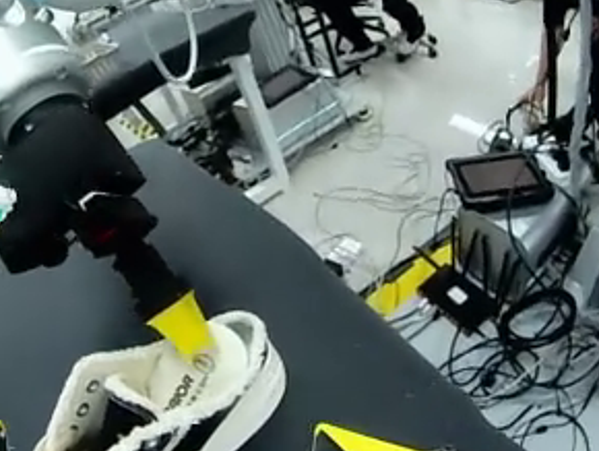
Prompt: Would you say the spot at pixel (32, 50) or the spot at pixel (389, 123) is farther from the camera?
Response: The spot at pixel (389, 123).

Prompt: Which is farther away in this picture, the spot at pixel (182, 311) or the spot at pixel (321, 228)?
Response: The spot at pixel (321, 228).

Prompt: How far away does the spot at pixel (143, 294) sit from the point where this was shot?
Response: 250 mm.

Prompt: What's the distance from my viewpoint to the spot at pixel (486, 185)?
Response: 1034 mm.

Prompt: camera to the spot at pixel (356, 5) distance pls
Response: 2691 mm.

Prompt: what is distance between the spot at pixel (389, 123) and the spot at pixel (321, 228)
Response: 749 mm.

